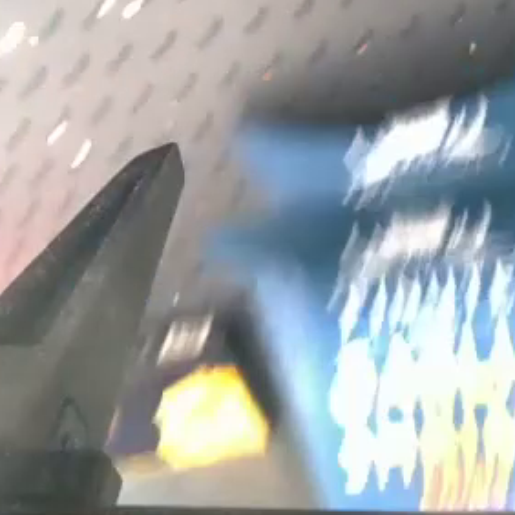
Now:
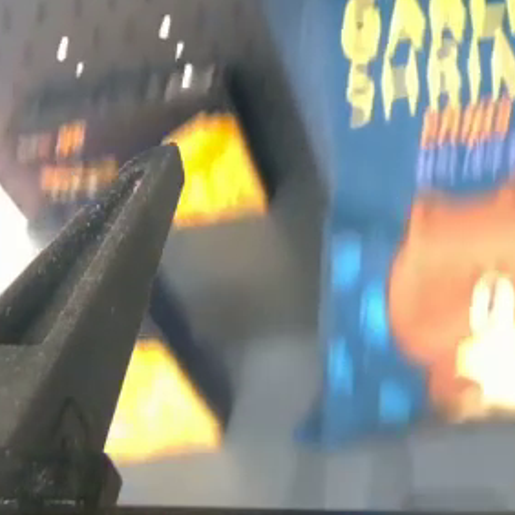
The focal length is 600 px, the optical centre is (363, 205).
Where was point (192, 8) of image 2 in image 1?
[186, 268]
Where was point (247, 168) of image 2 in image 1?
[246, 410]
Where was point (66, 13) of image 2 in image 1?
hidden
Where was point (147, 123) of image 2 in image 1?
[144, 381]
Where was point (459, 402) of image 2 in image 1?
out of view
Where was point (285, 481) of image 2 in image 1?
out of view
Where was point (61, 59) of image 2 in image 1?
hidden
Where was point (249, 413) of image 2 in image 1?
out of view
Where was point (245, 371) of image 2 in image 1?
out of view
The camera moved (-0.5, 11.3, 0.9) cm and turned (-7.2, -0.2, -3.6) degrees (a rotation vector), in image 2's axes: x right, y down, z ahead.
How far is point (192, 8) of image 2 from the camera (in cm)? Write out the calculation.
Match in image 1: (186, 268)
Lens distortion: small
Corrected for the turn = (186, 268) rotated by (7.2, 0.2, 3.6) degrees = (188, 181)
Shift in y = 181 - 8 = 173 px
Pixels from centre = 181 - 205 = -24 px
Depth = (focal length · move down - pixels from centre · move ahead) / shift = (600 · 11.3 - (-24) · 0.9) / 173 = (6780 - (-21.6)) / 173 = 6801.6 / 173 = 39.3 cm
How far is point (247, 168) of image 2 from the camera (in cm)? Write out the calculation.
Match in image 1: (246, 410)
Lens distortion: small
Corrected for the turn = (246, 410) rotated by (7.2, 0.2, 3.6) degrees = (242, 321)
Shift in y = 321 - 168 = 153 px
Pixels from centre = 321 - 205 = 116 px
Depth = (focal length · move down - pixels from centre · move ahead) / shift = (600 · 11.3 - 116 · 0.9) / 153 = (6780 - 104.4) / 153 = 6675.6 / 153 = 43.6 cm
